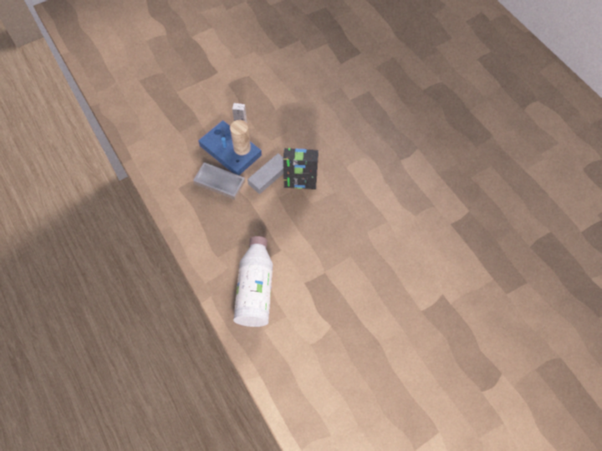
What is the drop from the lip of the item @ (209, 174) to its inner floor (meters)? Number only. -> 0.009
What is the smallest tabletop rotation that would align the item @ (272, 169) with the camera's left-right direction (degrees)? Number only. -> 46
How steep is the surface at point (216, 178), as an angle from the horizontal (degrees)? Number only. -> 0
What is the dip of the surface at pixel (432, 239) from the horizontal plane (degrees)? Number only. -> 0
